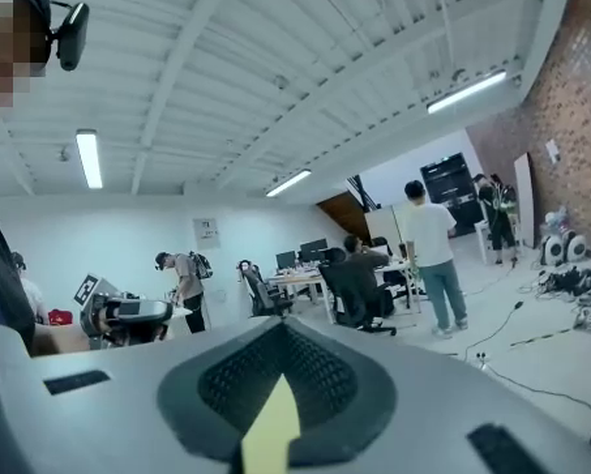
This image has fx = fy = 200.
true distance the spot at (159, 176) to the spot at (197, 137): 1.39 meters
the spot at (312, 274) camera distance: 3.32 meters
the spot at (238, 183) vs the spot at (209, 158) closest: The spot at (209, 158)
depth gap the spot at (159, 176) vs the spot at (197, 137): 0.69 meters
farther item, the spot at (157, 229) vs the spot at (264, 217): The spot at (264, 217)
